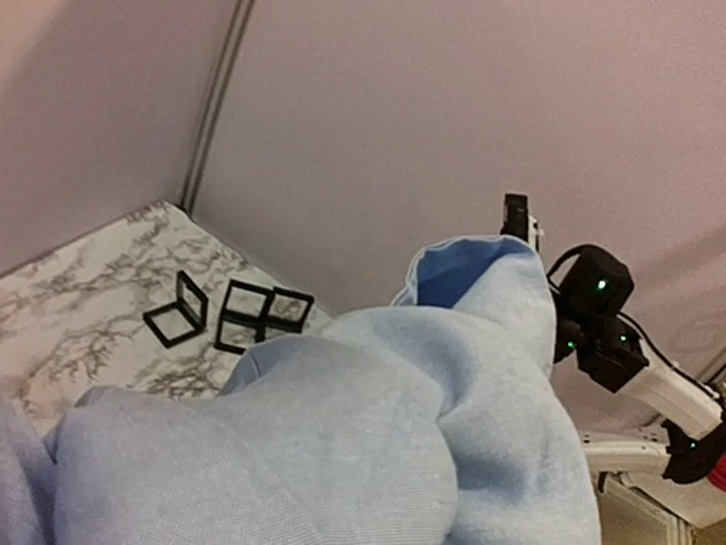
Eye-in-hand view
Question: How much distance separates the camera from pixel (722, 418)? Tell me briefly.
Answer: 20.4 in or so.

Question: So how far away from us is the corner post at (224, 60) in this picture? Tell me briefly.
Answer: It's 32.0 in away.

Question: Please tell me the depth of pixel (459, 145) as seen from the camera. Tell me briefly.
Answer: I'd estimate 29.0 in.

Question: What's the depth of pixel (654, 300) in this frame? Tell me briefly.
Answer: Around 27.8 in.

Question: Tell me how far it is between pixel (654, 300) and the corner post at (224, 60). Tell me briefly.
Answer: About 33.8 in.

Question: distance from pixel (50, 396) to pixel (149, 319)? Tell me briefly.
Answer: Just about 8.0 in.

